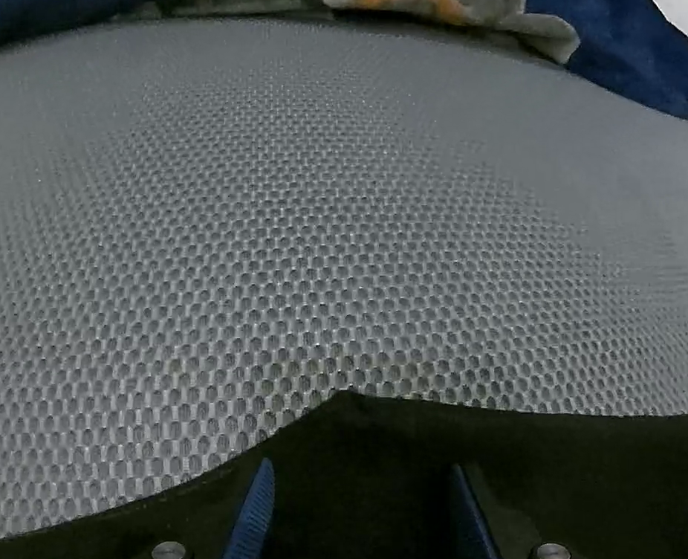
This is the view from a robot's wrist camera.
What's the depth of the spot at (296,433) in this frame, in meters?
0.130 m
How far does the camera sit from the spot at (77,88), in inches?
9.1 in
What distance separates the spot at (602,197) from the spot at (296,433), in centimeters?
22.1 cm
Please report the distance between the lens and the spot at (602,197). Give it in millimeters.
239 mm
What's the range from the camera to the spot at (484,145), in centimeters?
24.3 cm
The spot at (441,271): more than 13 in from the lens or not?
no
